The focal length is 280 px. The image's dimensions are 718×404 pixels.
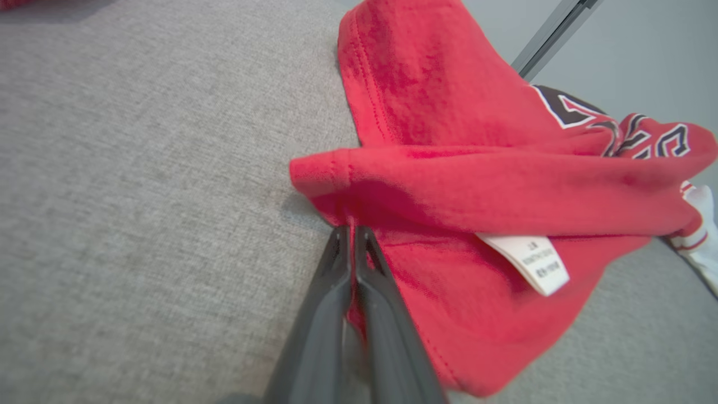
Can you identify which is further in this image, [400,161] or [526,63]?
[526,63]

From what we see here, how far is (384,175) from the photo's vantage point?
90mm

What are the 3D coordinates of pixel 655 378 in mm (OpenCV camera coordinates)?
(136, 84, 115)

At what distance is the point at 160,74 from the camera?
0.112 metres

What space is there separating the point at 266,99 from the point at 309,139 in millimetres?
29

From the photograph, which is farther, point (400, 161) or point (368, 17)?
point (368, 17)

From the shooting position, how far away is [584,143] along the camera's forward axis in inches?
5.23

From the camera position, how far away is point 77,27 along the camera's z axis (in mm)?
112

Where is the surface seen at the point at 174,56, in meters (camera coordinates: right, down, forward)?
(-0.082, -0.062, 0.121)

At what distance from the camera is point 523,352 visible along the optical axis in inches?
3.79

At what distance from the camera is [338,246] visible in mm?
89

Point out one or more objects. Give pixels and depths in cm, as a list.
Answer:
- red cloth [477,185]: 9.9 cm

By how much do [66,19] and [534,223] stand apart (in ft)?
0.700

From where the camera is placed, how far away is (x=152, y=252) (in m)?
0.075

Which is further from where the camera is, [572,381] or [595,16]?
[595,16]

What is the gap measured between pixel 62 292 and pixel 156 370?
0.030 meters

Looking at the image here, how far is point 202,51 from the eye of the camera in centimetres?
12.9
